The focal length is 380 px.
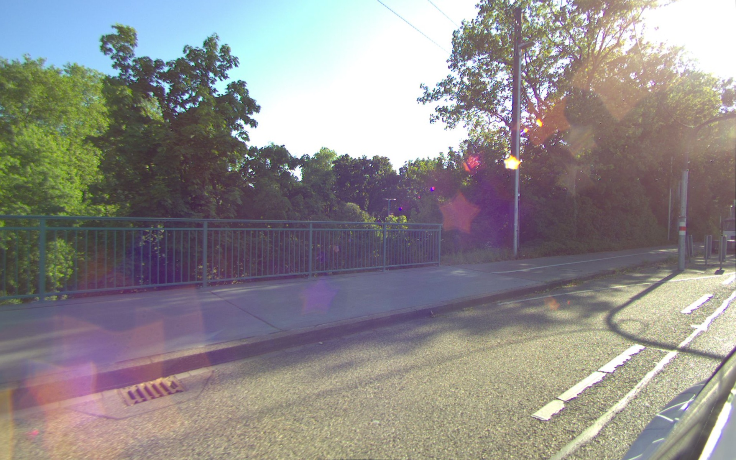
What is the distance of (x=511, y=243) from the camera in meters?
17.8

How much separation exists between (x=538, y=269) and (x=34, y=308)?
12.3 meters

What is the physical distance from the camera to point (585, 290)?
9.19 meters

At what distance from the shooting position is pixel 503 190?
18.7 meters

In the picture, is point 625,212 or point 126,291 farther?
point 625,212

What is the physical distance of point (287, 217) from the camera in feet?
32.1

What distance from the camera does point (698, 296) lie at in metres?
8.33

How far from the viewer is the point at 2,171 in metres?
23.7

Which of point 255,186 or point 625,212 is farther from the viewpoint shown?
point 625,212

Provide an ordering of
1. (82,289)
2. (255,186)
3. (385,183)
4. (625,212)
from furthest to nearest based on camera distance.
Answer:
(385,183)
(625,212)
(255,186)
(82,289)

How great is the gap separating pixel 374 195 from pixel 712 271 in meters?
50.6

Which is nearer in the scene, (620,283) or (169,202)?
(169,202)

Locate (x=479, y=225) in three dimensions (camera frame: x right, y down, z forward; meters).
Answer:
(5.61, 0.02, 18.36)

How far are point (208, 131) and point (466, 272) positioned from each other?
7.37 metres

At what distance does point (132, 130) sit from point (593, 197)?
2747 centimetres

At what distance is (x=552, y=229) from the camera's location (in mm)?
19277

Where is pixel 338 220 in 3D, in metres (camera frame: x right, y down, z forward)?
(-0.77, -0.15, 11.71)

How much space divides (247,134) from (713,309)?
9694mm

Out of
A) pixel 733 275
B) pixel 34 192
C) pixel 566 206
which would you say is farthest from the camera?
pixel 34 192

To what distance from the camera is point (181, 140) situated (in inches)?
312

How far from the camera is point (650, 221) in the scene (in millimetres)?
29691

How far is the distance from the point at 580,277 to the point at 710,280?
3572 millimetres

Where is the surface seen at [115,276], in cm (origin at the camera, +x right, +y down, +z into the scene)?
(-445, 88, 685)
